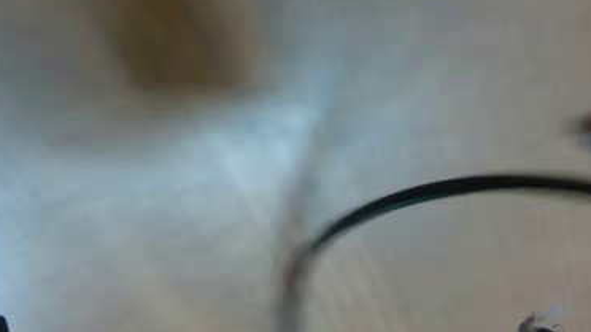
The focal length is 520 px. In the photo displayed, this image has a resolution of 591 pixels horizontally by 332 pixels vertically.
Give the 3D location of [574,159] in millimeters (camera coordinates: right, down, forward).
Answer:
(108, -2, 204)

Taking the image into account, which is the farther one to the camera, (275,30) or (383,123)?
(383,123)

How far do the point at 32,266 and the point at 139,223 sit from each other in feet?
0.110

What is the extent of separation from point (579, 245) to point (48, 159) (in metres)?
0.213

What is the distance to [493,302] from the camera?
0.224 meters

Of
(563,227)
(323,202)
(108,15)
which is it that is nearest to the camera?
(108,15)

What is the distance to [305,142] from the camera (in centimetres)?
16.3

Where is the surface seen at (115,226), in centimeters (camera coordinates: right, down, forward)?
(-5.5, 1.8, 15.3)

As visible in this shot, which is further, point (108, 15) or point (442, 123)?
point (442, 123)

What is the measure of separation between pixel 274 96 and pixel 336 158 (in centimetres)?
3.1

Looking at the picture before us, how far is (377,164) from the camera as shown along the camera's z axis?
175 mm

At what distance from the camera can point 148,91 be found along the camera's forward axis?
14.0cm

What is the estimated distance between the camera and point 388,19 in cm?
15.5

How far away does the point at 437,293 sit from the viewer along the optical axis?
8.29 inches

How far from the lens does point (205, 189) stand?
0.158m

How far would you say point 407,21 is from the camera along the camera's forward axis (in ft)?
0.515

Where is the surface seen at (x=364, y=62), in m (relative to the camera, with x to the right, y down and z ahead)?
(0.021, -0.031, 0.158)

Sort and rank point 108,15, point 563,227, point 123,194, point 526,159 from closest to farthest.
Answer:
point 108,15, point 123,194, point 526,159, point 563,227

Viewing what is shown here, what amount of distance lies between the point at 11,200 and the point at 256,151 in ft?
0.234

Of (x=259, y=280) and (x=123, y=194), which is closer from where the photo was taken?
(x=123, y=194)

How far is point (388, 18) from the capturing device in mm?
155

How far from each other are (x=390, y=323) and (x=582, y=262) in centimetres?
9.4
